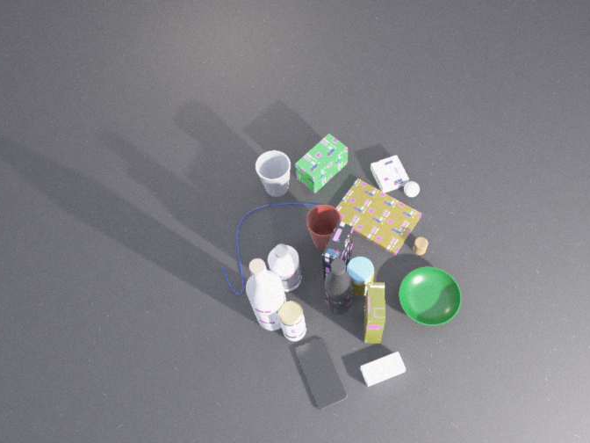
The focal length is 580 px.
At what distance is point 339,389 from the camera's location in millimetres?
1292

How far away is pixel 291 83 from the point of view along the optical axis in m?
1.704

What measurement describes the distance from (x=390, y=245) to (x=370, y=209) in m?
0.111

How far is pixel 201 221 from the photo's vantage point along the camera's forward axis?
1517 millimetres

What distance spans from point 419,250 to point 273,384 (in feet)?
1.536

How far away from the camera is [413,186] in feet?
4.843

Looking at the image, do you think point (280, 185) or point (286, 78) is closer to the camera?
point (280, 185)

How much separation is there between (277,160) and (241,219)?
0.580 feet

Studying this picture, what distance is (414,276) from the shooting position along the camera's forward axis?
1.386 meters

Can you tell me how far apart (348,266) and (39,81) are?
110.5 centimetres

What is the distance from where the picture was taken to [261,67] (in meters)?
1.738

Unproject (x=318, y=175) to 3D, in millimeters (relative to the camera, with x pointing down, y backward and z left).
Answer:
(-116, -1472, -59)

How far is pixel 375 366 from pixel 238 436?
13.13 inches

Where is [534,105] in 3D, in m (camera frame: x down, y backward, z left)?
(-0.329, -1.614, -0.675)

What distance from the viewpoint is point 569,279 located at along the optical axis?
1377 mm

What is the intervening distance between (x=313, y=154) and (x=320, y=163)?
0.102 feet

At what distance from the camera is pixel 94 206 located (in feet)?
5.108

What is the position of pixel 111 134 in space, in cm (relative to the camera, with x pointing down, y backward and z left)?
(-24.1, -166.0, 51.2)

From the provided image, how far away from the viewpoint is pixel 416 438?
124.2cm
